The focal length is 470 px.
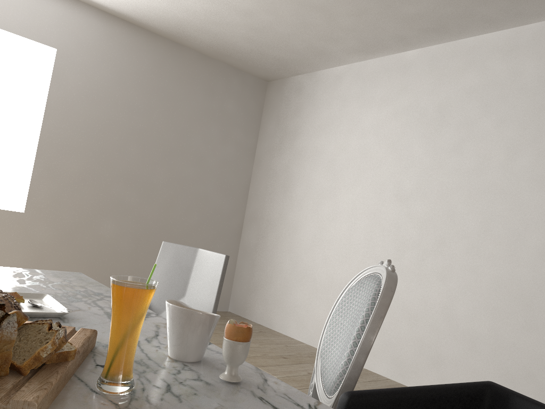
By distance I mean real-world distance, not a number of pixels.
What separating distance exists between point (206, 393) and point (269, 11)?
10.0 ft

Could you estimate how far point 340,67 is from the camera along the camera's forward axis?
410cm

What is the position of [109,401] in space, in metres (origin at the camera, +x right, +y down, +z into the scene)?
(-0.23, 0.27, 0.66)

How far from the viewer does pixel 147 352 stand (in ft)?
2.99

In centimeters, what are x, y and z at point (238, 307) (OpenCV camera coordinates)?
(-33, 101, 462)

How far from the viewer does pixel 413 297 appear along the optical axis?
126 inches

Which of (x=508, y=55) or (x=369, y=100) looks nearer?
(x=508, y=55)

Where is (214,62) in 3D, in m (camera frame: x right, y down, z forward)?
(-0.55, -1.34, 4.46)

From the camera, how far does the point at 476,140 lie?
3035mm

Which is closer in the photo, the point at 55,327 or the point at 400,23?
the point at 55,327

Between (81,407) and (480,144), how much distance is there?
2.94 metres

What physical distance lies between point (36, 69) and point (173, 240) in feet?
5.98

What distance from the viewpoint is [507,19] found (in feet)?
9.47

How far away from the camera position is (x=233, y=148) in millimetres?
4663

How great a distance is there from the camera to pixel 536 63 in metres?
2.83

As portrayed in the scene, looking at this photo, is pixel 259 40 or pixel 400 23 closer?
pixel 400 23

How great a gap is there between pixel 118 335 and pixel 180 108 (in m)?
3.79

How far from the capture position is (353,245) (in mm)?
3662

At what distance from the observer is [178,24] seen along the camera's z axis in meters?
3.80

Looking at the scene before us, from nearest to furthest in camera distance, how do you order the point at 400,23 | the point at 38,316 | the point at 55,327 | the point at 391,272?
the point at 55,327 → the point at 38,316 → the point at 391,272 → the point at 400,23

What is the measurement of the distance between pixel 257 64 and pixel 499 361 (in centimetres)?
314

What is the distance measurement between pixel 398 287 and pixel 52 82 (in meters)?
2.97

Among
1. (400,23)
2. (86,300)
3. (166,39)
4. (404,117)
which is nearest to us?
(86,300)
